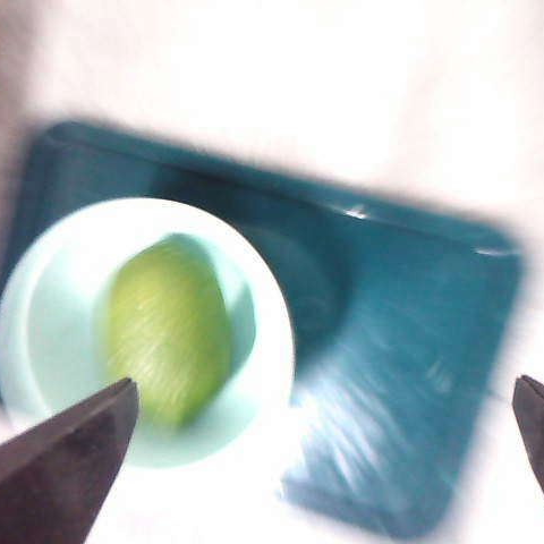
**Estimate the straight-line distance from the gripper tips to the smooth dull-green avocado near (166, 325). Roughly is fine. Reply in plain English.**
The distance separating the smooth dull-green avocado near (166, 325) from the fingertips is 10 cm.

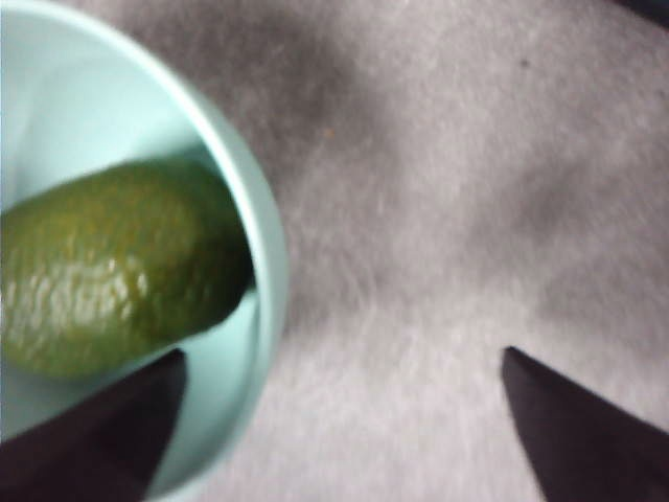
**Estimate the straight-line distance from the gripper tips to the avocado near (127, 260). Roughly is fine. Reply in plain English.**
The distance separating the avocado near (127, 260) from the fingertips is 6 cm.

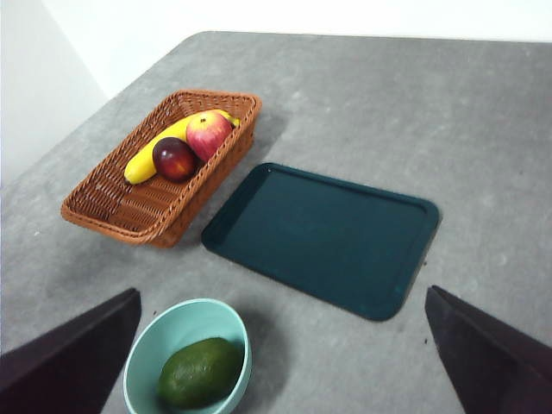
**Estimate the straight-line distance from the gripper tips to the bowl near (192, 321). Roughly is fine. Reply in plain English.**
The distance separating the bowl near (192, 321) from the fingertips is 31 cm.

